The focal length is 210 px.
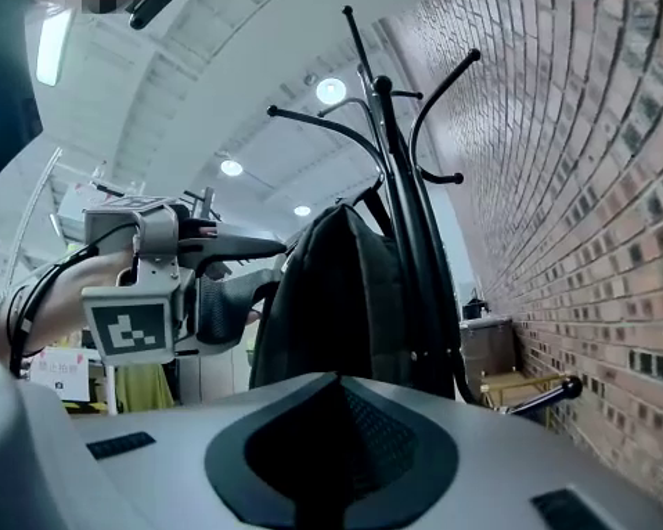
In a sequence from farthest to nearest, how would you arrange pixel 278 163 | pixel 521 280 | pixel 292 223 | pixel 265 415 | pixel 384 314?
pixel 292 223, pixel 278 163, pixel 521 280, pixel 384 314, pixel 265 415

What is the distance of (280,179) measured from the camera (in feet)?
17.691

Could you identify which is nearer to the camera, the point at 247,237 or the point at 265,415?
the point at 265,415

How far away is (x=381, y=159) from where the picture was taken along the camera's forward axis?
28.6 cm

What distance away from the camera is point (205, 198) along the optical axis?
3579mm

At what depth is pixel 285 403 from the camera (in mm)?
75

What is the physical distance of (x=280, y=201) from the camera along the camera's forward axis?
6.019 meters

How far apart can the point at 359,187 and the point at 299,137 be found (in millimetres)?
2306

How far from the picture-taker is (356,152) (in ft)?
15.990

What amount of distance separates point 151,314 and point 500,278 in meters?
2.257

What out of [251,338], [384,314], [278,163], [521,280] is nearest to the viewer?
[384,314]

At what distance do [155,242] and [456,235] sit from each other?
5061mm

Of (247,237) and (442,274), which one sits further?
(442,274)

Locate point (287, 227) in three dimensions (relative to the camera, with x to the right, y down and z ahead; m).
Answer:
(-1.356, -1.145, 6.275)

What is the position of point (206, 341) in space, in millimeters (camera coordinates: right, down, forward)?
(-105, 63, 156)

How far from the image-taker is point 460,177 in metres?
0.316

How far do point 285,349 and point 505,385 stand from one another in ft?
4.482

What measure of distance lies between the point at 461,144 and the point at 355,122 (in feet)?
10.856

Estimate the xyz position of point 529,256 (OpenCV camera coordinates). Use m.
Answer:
(1.044, -0.053, 0.843)

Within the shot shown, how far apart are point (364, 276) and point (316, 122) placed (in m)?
0.273

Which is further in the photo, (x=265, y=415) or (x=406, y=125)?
(x=406, y=125)

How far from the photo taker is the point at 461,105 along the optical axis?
1.075 metres

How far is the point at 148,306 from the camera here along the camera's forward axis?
0.105 meters
